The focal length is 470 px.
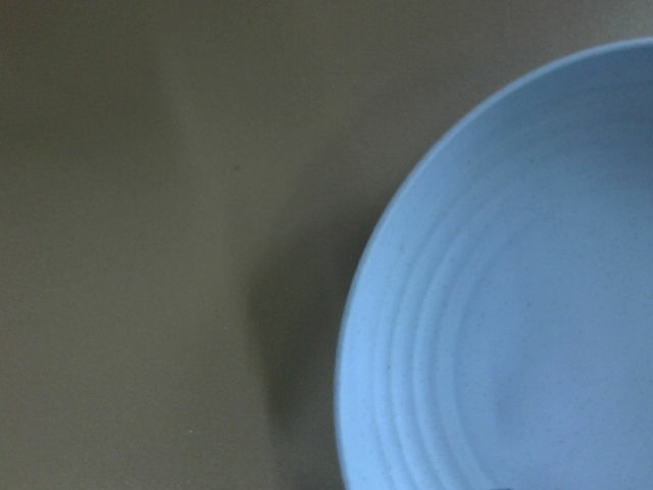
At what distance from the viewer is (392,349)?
0.164 metres

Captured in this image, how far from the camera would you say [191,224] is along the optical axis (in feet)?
0.574

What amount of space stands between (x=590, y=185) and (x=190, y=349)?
16.0 centimetres

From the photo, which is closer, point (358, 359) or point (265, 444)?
point (358, 359)

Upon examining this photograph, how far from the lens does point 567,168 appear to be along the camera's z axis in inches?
6.83

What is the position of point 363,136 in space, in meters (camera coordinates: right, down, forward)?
(0.014, -0.042, 0.178)

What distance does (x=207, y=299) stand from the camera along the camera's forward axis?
0.574 feet

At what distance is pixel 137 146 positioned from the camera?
17.5 centimetres

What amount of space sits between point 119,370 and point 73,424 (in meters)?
0.026

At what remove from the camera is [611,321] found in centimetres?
17.6

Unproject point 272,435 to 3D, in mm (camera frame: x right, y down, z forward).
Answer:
(-20, 70, 175)

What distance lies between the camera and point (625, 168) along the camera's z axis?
0.575 ft

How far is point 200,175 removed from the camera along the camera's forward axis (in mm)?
175

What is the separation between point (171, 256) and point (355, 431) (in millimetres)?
89

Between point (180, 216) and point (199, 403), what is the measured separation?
69 millimetres

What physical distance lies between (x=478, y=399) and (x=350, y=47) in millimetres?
139

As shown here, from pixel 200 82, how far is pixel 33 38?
0.209 ft

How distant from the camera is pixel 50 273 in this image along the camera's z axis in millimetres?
173

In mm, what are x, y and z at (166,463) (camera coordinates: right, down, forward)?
(-59, 80, 174)

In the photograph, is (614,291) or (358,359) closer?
(358,359)
